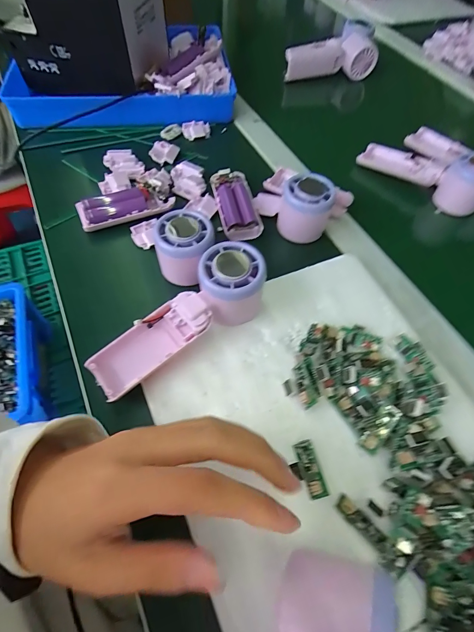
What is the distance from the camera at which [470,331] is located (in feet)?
2.601

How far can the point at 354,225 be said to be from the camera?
379 mm

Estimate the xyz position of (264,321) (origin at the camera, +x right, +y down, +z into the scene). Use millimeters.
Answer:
(26, 5, 310)

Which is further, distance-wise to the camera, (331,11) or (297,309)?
(331,11)

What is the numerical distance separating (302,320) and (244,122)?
35.6 cm

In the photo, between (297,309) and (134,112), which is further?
(134,112)

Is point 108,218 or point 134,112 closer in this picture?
point 108,218

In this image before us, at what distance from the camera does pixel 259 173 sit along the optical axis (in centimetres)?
47.1

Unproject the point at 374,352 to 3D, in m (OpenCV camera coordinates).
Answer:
(0.120, 0.032, 0.290)

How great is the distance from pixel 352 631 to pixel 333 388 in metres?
0.147

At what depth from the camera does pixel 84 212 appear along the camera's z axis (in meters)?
0.361

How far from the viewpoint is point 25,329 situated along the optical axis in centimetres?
59.1

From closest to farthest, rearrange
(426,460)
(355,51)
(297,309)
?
(426,460)
(297,309)
(355,51)

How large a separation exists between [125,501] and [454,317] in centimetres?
87.3

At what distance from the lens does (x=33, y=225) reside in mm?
1247

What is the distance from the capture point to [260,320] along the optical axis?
0.310 m

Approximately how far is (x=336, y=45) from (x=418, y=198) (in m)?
0.332

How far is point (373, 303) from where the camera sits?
1.087 ft

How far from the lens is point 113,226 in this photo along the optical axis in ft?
1.233

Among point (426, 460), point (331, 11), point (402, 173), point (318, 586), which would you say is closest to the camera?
point (318, 586)

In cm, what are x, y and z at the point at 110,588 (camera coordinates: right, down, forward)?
(-5.9, 12.7, 15.5)

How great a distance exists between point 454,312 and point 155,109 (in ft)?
2.535

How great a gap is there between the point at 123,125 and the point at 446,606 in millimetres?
597
